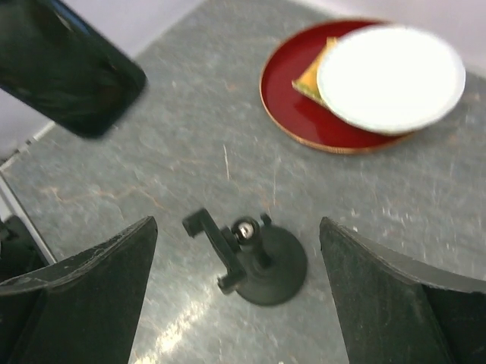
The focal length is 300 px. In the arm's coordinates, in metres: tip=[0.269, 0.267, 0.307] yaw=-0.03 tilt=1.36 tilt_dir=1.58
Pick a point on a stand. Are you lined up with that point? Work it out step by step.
Stand: pixel (263, 258)
Where the gripper would land, going straight down: (277, 297)
Error right in the picture ≈ -0.014 m
Error up in the picture ≈ 0.046 m
Picture right, in the arm's axes = (cos(yaw), sin(yaw)) = (cos(-0.03), sin(-0.03)) = (1.000, -0.030)
Picture up, in the arm's axes = (-sin(yaw), cos(yaw)) = (0.030, 1.000)
Move = error right × picture right + error up × picture up = -0.014 × (1.000, -0.030) + 0.046 × (0.030, 1.000) = (-0.013, 0.046) m
New position = tip + move = (0.269, 0.267) + (-0.013, 0.046) = (0.256, 0.313) m
Distance to move = √((-0.013)² + 0.046²) = 0.048 m
Lined up (within 0.02 m)? 0.048 ≥ 0.02, so no
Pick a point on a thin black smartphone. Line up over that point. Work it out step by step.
Thin black smartphone: pixel (59, 67)
Where the gripper would land, going straight down: (277, 297)
Error right in the picture ≈ -0.094 m
Error up in the picture ≈ 0.083 m
Picture right, in the arm's axes = (cos(yaw), sin(yaw)) = (cos(-0.03), sin(-0.03)) = (1.000, -0.030)
Picture up, in the arm's axes = (-sin(yaw), cos(yaw)) = (0.030, 1.000)
Move = error right × picture right + error up × picture up = -0.094 × (1.000, -0.030) + 0.083 × (0.030, 1.000) = (-0.092, 0.086) m
New position = tip + move = (0.269, 0.267) + (-0.092, 0.086) = (0.177, 0.353) m
Distance to move = √((-0.092)² + 0.086²) = 0.126 m
Lined up already (within 0.02 m)? 0.126 ≥ 0.02, so no
